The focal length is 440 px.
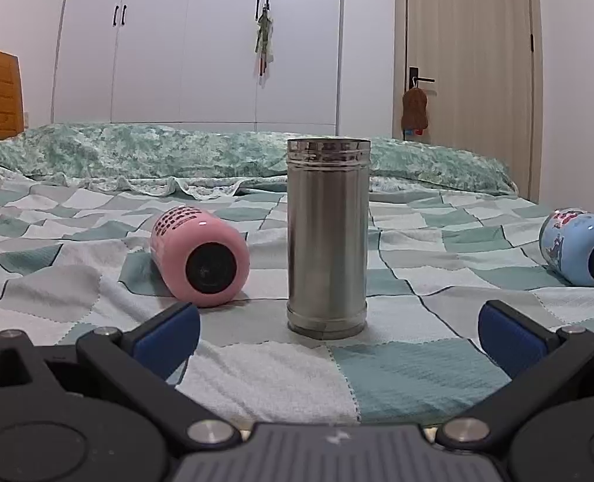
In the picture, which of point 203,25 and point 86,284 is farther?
point 203,25

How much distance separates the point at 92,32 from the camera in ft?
7.262

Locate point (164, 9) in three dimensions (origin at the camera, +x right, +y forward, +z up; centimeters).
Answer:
(-79.6, 218.1, 130.1)

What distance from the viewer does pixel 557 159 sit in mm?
2156

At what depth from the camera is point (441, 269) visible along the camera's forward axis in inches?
19.76

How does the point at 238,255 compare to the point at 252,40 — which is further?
the point at 252,40

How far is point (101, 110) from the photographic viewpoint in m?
2.312

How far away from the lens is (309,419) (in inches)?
8.45

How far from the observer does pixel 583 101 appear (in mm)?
1852

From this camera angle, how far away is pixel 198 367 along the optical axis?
0.259m

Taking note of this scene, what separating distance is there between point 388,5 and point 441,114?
69.4cm

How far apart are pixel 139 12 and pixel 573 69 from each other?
250.0cm

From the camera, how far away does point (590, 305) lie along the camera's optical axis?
0.332 metres

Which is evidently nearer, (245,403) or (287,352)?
(245,403)

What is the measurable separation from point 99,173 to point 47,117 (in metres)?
1.550

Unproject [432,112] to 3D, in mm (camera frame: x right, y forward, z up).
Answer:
(746, 2280, 713)

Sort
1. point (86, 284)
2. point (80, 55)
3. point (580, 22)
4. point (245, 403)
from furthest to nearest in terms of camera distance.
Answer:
point (80, 55)
point (580, 22)
point (86, 284)
point (245, 403)

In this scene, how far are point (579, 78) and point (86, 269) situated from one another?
2.418 m

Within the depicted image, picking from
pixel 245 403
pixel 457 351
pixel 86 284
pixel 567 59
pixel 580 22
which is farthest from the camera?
pixel 567 59

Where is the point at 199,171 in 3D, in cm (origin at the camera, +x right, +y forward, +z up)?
(-27.1, 118.2, 18.7)

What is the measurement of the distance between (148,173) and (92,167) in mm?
185

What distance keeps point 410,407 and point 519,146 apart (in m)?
2.517

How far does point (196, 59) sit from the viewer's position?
2.243 m
